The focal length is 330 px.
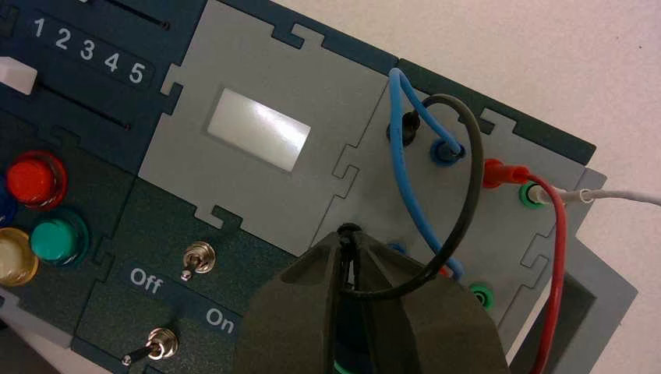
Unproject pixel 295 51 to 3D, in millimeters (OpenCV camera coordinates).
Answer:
(-16, -65, 162)

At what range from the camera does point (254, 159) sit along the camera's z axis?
168mm

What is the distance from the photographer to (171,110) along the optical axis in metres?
0.170

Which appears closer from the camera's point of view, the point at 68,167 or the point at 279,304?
the point at 279,304

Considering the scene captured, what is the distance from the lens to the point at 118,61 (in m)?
0.171

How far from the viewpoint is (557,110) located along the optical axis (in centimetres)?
23.1

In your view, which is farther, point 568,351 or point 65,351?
point 65,351

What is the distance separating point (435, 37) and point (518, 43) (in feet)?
0.189

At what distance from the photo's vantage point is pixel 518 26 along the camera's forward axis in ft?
0.756

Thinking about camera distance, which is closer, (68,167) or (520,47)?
(68,167)

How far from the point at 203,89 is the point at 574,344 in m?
0.221

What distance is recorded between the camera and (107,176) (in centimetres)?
17.6

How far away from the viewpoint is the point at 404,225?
161 mm

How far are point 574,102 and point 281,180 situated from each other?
0.213 meters

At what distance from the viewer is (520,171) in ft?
0.412

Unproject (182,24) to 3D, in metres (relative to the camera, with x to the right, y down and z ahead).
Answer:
(-0.074, -0.081, 0.166)

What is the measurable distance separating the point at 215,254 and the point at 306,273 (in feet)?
0.316

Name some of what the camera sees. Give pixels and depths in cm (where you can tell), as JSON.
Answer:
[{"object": "blue wire", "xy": [406, 179]}, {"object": "grey socket panel", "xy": [514, 226], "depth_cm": 15.7}, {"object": "white wire", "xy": [624, 195]}, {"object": "red wire", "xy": [557, 258]}, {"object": "black wire", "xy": [475, 180]}]
